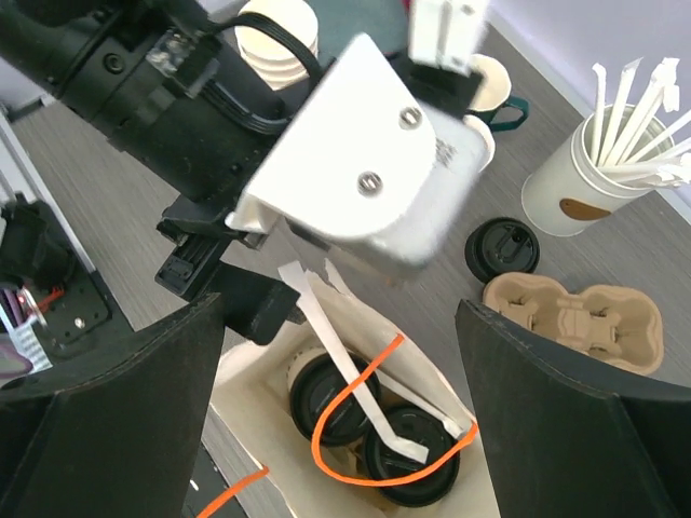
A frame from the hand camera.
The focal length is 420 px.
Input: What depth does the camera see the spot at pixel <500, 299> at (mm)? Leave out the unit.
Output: 538
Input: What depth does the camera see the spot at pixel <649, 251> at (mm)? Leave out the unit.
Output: 584
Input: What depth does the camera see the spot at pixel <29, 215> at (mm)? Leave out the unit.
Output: 447
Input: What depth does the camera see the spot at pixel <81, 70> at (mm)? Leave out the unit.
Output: 129
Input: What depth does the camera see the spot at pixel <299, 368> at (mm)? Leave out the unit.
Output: 391
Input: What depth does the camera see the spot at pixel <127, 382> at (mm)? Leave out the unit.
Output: 84
